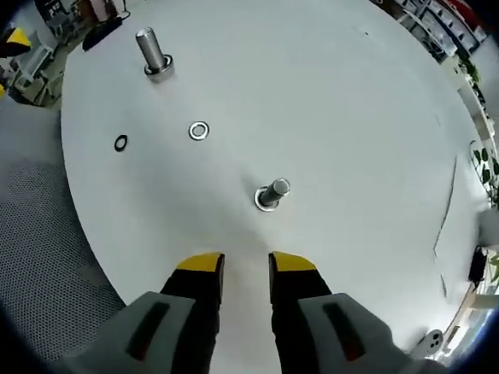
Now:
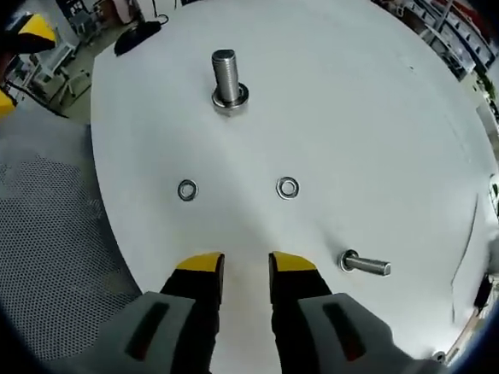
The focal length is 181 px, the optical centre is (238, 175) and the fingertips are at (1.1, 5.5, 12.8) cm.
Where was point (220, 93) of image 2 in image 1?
[149, 63]
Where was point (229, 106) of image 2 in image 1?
[156, 72]
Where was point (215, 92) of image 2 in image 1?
[148, 64]
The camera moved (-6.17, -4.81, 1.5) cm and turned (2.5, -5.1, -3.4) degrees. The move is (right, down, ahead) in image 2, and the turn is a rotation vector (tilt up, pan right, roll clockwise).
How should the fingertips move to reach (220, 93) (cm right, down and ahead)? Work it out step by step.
In image 1: (149, 63)
Lens distortion: too large to triangulate
Depth ~ 15.4 cm
Right of the camera ~ -1.7 cm
Down from the camera ~ -7.5 cm
Offset = (right, down, depth) - fingertips = (-1.7, -7.5, 15.4) - (1.1, 5.5, 12.8) = (-2.8, -13.0, 2.6) cm
Would closing now pinch that exact spot? no
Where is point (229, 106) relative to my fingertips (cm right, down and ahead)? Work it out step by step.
In image 1: (156, 72)
Lens distortion: too large to triangulate
Depth ~ 16.1 cm
Right of the camera ~ -0.9 cm
Down from the camera ~ -6.5 cm
Offset = (right, down, depth) - fingertips = (-0.9, -6.5, 16.1) - (1.1, 5.5, 12.8) = (-2.0, -12.0, 3.3) cm
Would closing now pinch that exact spot? no
